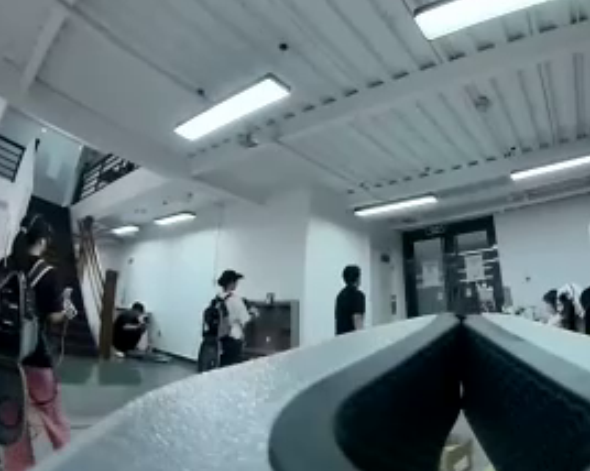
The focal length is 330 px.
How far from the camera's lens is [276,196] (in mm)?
4988

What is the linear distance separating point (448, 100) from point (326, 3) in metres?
1.46

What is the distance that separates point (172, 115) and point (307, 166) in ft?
5.39

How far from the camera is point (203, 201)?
598.3 cm

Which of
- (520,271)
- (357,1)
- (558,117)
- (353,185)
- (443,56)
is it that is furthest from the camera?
(353,185)

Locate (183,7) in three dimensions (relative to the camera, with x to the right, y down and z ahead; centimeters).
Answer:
(-88.5, -144.5, 210.5)

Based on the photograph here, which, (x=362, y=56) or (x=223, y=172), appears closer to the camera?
(x=362, y=56)

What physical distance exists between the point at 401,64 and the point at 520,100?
4.205 feet

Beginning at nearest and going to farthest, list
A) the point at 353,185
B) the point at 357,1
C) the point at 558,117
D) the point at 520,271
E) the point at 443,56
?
the point at 357,1 < the point at 443,56 < the point at 558,117 < the point at 520,271 < the point at 353,185

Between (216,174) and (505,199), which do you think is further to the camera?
(216,174)

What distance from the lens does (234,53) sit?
8.176ft

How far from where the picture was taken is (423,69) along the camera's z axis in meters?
2.25

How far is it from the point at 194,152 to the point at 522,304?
4.59 meters

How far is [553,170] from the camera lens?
3.15 m

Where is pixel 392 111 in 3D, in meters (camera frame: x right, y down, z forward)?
(0.859, -1.168, 2.933)

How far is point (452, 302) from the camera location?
4.26 m

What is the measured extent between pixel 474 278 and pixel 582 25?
3475mm

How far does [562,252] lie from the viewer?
341.8 centimetres

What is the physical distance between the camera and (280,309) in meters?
4.55

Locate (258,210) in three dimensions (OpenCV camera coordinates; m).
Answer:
(-0.527, -0.358, 5.185)

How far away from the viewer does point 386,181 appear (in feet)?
15.02

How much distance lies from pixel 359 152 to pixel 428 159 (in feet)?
2.82

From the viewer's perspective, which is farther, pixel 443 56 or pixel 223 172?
pixel 223 172
